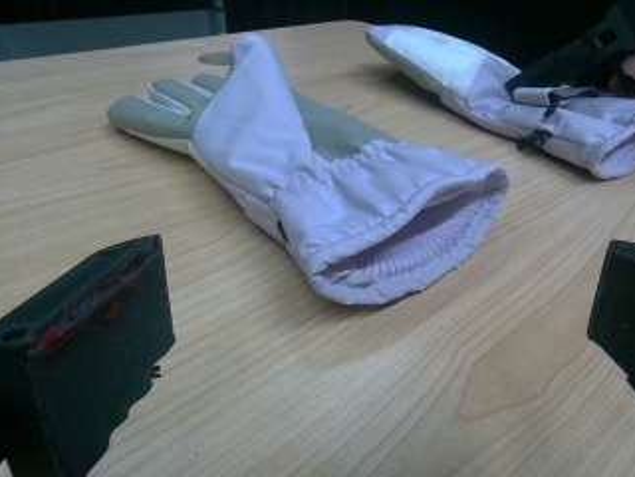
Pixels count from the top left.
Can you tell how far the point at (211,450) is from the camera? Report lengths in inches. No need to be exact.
Looks like 5 in.
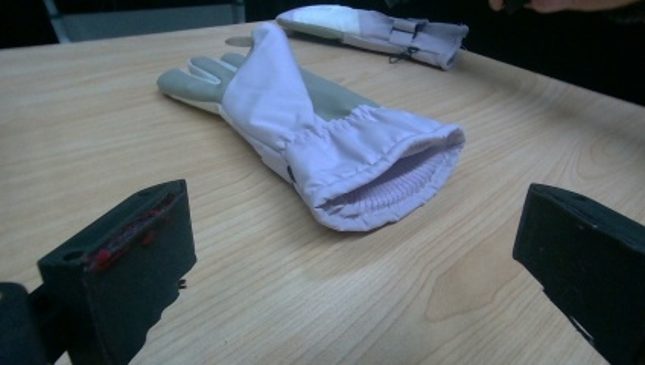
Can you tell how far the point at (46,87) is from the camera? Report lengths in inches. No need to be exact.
Looks like 11 in.
